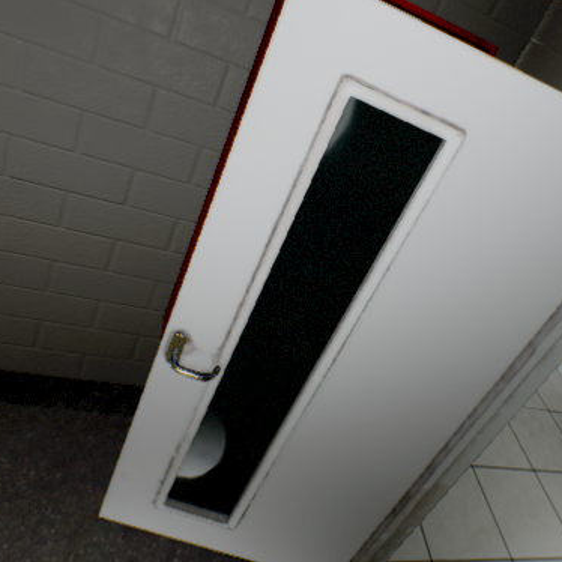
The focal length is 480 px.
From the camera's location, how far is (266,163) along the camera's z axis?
1.17m

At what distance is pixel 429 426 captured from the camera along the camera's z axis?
160 centimetres

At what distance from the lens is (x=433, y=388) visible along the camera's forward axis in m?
1.50

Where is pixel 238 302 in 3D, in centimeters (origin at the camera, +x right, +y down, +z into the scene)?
(-11, 5, 143)

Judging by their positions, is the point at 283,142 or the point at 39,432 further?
the point at 39,432

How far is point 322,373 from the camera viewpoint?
151 cm

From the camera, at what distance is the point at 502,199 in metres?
1.12

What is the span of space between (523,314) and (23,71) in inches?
67.6

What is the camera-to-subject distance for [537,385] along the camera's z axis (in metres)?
1.60

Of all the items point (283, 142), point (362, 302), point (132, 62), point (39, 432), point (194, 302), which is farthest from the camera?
point (39, 432)

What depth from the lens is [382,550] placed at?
2229 millimetres

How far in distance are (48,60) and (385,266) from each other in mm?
1259

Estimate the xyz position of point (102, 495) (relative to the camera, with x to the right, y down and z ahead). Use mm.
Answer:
(-682, 827, 2183)

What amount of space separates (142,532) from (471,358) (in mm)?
1487

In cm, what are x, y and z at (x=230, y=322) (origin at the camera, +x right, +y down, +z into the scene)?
(-14, 11, 147)

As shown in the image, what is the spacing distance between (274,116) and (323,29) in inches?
8.9

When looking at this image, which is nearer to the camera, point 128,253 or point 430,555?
point 128,253

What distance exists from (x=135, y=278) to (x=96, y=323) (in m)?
0.31

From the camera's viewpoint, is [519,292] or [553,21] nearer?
[519,292]

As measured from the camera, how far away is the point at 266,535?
6.74 feet

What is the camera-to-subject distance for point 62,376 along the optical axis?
2.51 metres

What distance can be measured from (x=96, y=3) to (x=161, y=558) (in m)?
1.99

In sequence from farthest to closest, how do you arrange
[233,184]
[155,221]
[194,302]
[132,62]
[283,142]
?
[155,221], [132,62], [194,302], [233,184], [283,142]
